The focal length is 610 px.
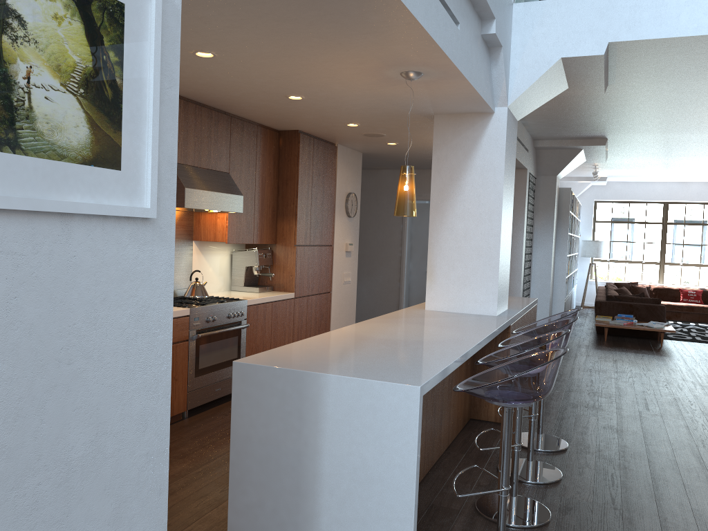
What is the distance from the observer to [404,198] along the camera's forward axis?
3.86 meters

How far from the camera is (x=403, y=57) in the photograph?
353 cm

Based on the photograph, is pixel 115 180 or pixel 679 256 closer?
pixel 115 180

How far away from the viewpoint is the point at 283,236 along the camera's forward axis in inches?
246

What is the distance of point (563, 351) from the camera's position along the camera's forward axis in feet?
8.65

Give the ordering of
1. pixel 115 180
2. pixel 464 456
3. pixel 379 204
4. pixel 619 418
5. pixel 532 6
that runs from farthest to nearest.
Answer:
pixel 379 204 > pixel 619 418 > pixel 532 6 > pixel 464 456 > pixel 115 180

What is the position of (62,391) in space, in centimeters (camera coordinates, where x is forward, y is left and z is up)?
(111, 53, -23)

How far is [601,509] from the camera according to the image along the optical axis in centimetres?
341

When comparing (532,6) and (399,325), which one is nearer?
(399,325)

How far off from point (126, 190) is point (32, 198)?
21cm

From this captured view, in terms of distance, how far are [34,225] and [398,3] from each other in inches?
84.5

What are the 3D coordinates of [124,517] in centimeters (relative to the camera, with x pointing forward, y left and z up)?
(128, 48, -52)

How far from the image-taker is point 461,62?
3.79 meters

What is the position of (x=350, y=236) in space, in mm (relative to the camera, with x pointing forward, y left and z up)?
(7488, 38, 350)

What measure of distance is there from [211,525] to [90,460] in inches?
82.1

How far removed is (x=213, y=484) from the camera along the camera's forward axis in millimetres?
3531

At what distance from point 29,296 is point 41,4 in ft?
1.59

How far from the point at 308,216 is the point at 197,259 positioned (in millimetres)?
1295

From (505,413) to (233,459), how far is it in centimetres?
126

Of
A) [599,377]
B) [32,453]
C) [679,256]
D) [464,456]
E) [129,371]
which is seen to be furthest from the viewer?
[679,256]

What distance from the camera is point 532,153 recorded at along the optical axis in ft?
29.8

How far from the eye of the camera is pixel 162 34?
51.1 inches

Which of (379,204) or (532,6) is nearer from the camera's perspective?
(532,6)
